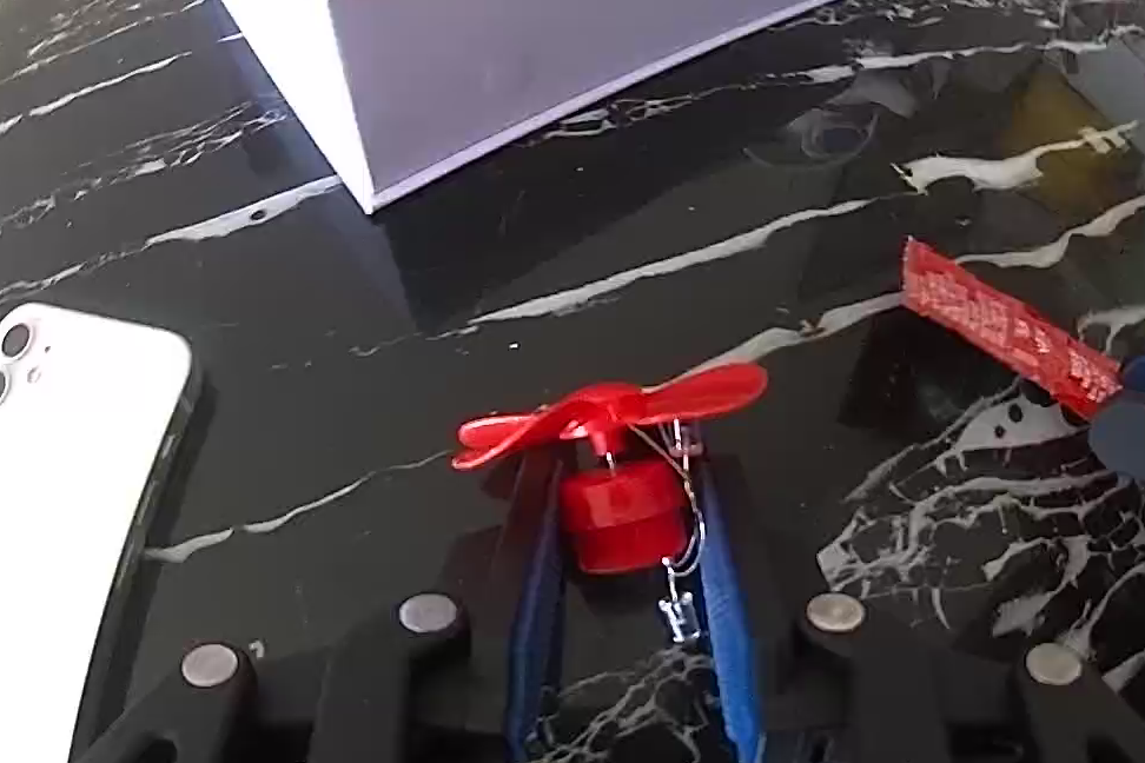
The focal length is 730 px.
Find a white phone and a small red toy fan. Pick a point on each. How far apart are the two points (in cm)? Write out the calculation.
White phone: pixel (107, 406), depth ≈ 12.5 cm
Small red toy fan: pixel (630, 506), depth ≈ 10.7 cm
Offset across the image ≈ 11.3 cm
Depth offset = 12.5 - 10.7 = 1.8 cm
Total distance = √(offset across the image² + depth offset²) = √(11.3² + 1.8²) = 11.4 cm
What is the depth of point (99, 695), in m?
0.093
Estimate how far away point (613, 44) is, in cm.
19.1
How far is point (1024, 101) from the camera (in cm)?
21.9
